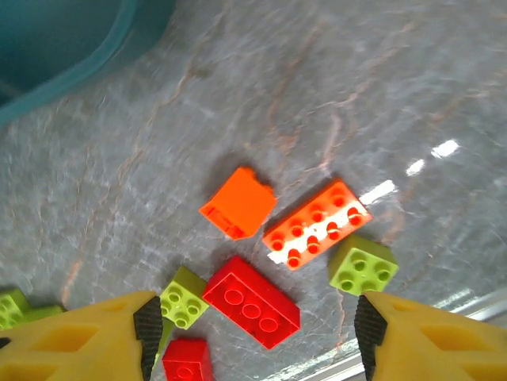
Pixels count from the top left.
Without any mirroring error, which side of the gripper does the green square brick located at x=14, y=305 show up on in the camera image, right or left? Left.
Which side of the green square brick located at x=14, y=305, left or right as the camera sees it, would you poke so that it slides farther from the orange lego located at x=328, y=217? Right.
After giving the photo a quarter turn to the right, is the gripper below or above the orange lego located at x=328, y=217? Above.
